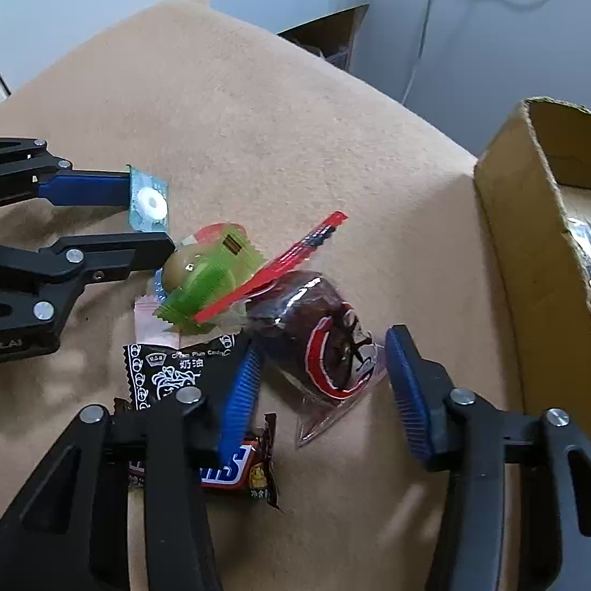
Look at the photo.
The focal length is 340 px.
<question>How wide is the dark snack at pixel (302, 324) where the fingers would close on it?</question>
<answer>3.2 centimetres.</answer>
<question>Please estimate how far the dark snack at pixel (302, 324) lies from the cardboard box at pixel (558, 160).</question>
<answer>18.7 centimetres.</answer>
